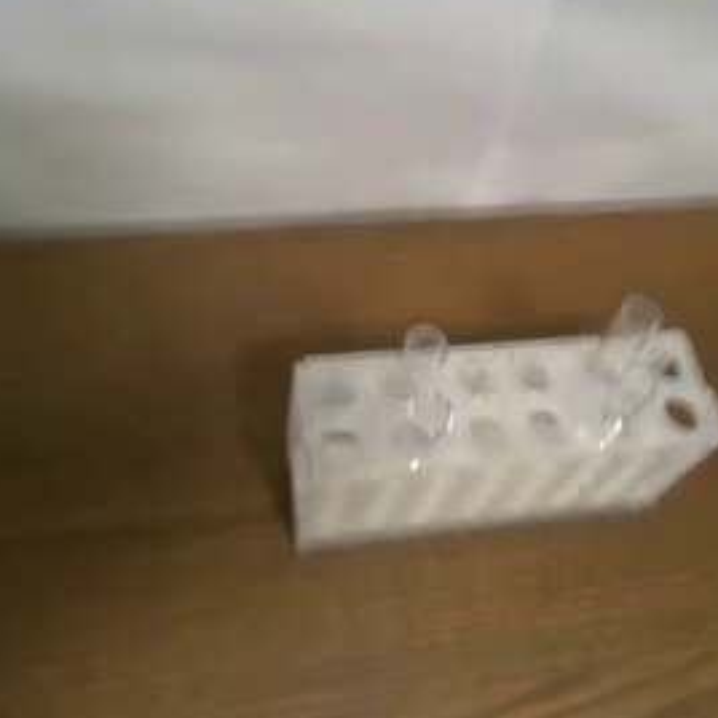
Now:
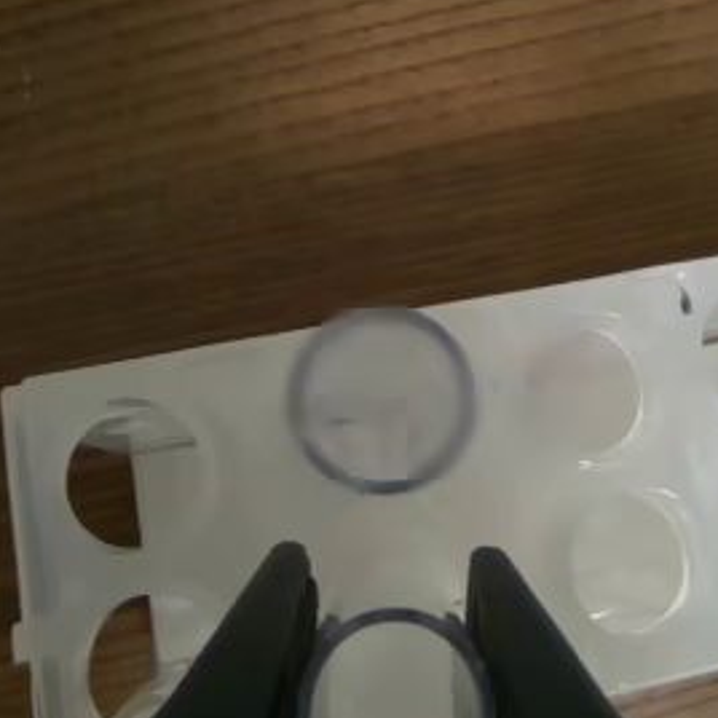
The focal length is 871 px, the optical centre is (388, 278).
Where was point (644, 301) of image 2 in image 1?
[514, 369]
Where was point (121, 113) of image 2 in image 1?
[293, 316]
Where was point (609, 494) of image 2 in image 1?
[500, 427]
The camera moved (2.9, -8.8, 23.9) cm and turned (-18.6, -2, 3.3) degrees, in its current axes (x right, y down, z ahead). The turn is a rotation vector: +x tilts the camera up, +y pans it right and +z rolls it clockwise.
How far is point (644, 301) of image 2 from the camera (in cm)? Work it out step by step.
Same point in image 1: (514, 369)
Lens distortion: small
Without the rotation = (514, 369) rotated by (18.6, 2, -3.3) degrees = (545, 74)
Disparity in y = 74 - 301 = -227 px
Pixels from centre = 74 - 278 = -204 px
Depth = (focal length * move down - pixels from centre * move ahead) / disparity = (871 * (-8.8) - (-204) * 23.9) / (-227) = (-7664.8 - (-4875.6)) / (-227) = -2789.2 / (-227) = 12.3 cm
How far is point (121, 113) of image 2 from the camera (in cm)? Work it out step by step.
Same point in image 1: (293, 316)
Lens distortion: small
Without the rotation = (293, 316) rotated by (18.6, 2, -3.3) degrees = (315, 32)
Disparity in x = 315 - 121 = 194 px
Pixels from centre = 315 - 388 = -73 px
Depth = (focal length * move right - pixels from centre * move ahead) / disparity = (871 * 2.9 - (-73) * 23.9) / 194 = (2525.9 - (-1744.7)) / 194 = 4270.6 / 194 = 22.0 cm
